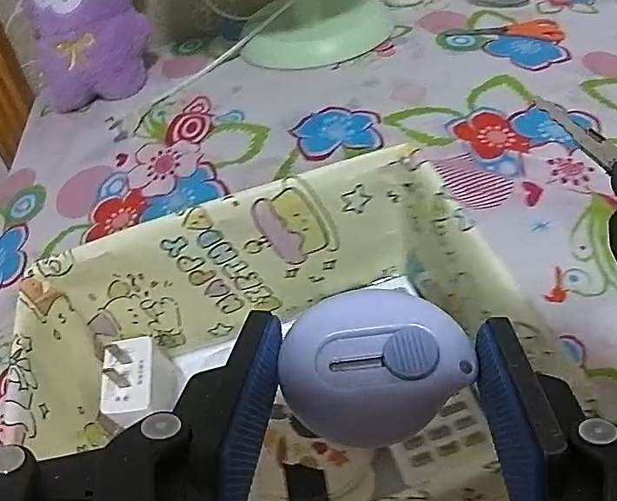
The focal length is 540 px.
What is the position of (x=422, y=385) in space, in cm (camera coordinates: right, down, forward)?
(2.4, 3.0, 11.1)

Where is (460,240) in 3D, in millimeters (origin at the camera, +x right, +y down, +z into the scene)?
(59, -3, 202)

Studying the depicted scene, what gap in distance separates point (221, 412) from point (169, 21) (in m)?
0.61

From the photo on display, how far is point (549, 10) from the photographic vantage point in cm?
51.3

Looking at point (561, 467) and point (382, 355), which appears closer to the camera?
point (561, 467)

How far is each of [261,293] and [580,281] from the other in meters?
0.18

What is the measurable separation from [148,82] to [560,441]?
0.56 meters

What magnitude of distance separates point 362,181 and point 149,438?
178 mm

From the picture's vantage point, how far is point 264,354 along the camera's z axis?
0.11 meters

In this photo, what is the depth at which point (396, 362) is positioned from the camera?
0.369ft

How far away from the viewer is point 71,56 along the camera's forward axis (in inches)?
19.29

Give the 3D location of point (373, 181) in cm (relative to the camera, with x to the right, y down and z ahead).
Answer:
(2.9, -3.1, 24.0)

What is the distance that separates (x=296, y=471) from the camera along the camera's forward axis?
209 mm

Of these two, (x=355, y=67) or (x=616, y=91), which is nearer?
(x=616, y=91)

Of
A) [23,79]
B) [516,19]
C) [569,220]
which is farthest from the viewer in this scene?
[23,79]

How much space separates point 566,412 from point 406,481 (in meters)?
0.14

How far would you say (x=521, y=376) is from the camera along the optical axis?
0.09 metres

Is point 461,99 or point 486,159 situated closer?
point 486,159

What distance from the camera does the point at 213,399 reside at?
92 millimetres

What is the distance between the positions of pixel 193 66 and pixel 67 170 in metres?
0.19

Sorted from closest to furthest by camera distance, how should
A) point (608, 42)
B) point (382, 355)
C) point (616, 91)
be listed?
point (382, 355)
point (616, 91)
point (608, 42)

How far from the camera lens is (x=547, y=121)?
0.38m

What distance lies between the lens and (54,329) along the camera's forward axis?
225 millimetres
